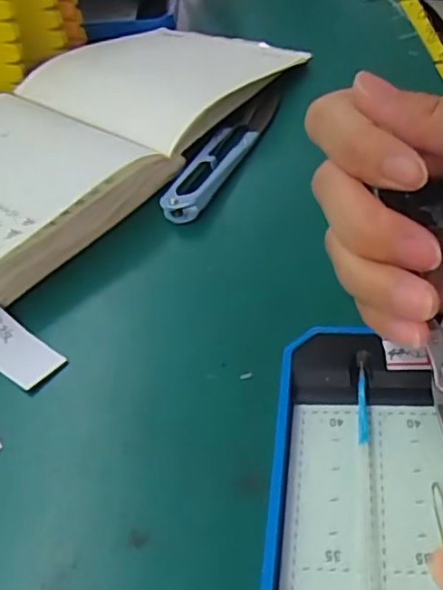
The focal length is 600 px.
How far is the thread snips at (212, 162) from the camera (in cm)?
30.9
